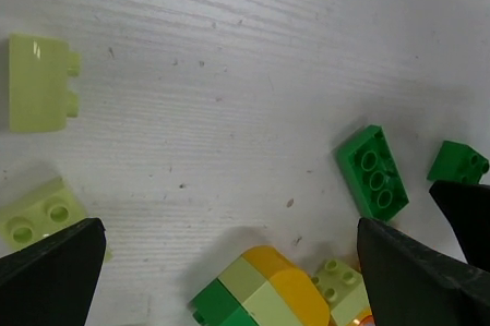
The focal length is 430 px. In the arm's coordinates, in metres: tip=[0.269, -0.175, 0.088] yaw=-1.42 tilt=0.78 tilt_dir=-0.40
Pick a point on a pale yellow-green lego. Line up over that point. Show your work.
Pale yellow-green lego: at (259, 298)
Where the gripper would land: (162, 180)
Error right in the image ~ 0.040 m
Error up in the image ~ -0.063 m
Image right, in the arm's axes = (cos(yaw), sin(yaw)) = (cos(-1.42), sin(-1.42)) = (0.150, -0.989)
Image up, in the arm's axes = (-sin(yaw), cos(yaw)) = (0.989, 0.150)
Move = error right * image right + error up * image up = 0.040 * (0.150, -0.989) + (-0.063) * (0.989, 0.150) = (-0.056, -0.049) m
Target = tip + move = (0.269, -0.175) + (-0.056, -0.049) = (0.213, -0.224) m
Distance to move = sqrt((-0.056)**2 + (-0.049)**2) = 0.074 m
Lined up already (within 0.02 m)? 0.074 >= 0.02, so no
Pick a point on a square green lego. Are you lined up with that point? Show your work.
Square green lego: at (339, 281)
Where the gripper would land: (162, 180)
Error right in the image ~ 0.106 m
Error up in the image ~ -0.075 m
Image right, in the arm's axes = (cos(yaw), sin(yaw)) = (cos(-1.42), sin(-1.42)) = (0.150, -0.989)
Image up, in the arm's axes = (-sin(yaw), cos(yaw)) = (0.989, 0.150)
Move = error right * image right + error up * image up = 0.106 * (0.150, -0.989) + (-0.075) * (0.989, 0.150) = (-0.058, -0.116) m
Target = tip + move = (0.269, -0.175) + (-0.058, -0.116) = (0.211, -0.291) m
Distance to move = sqrt((-0.058)**2 + (-0.116)**2) = 0.130 m
Lined up (within 0.02 m)? 0.130 >= 0.02, so no
